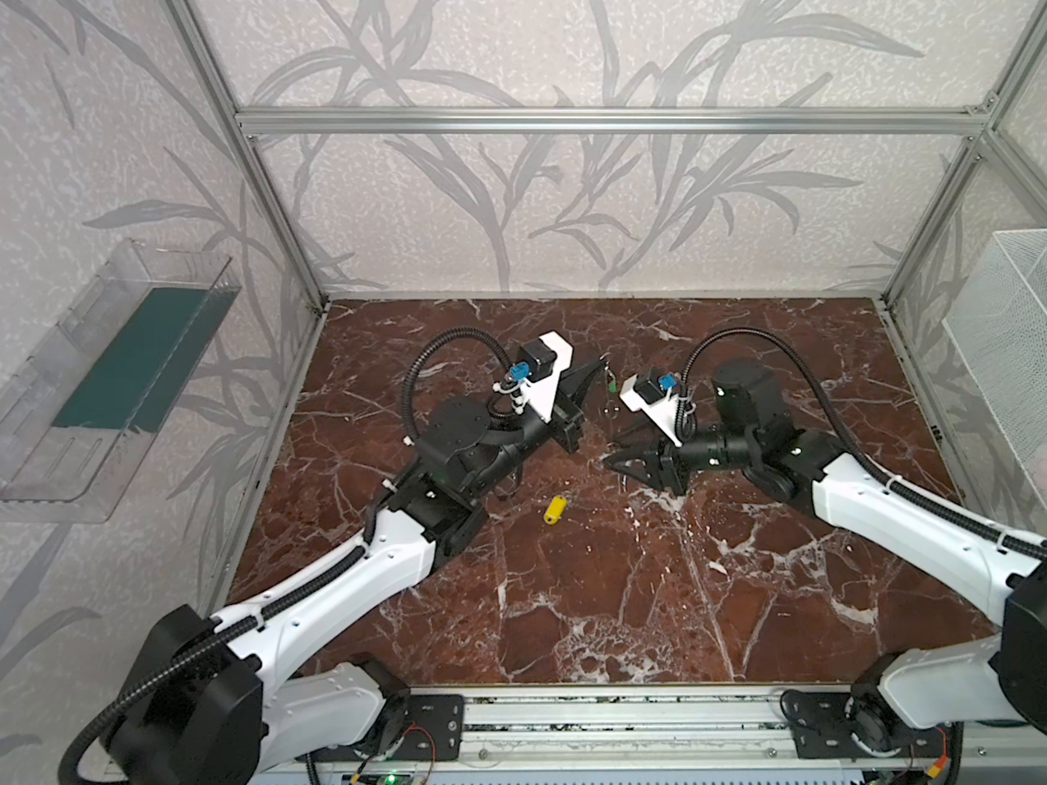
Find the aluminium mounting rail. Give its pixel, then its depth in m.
(553, 729), 0.769 m
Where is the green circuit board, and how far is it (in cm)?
(390, 780), 72.0 cm
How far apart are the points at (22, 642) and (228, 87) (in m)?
0.757
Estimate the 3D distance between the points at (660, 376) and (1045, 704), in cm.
41.2
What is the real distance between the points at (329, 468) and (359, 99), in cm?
59.4
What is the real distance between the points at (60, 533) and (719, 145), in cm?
104.6
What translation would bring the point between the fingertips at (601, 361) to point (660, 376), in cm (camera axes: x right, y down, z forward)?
6.5, 1.7, -2.1
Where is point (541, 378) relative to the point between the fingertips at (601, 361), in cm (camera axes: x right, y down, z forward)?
-6.4, 1.5, -10.9
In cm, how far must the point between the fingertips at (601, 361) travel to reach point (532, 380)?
13.3
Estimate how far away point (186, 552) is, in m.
0.881
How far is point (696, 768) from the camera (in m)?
0.738
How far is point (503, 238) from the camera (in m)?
1.175
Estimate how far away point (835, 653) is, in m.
0.817
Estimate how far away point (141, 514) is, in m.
0.789
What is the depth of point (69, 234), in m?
0.677
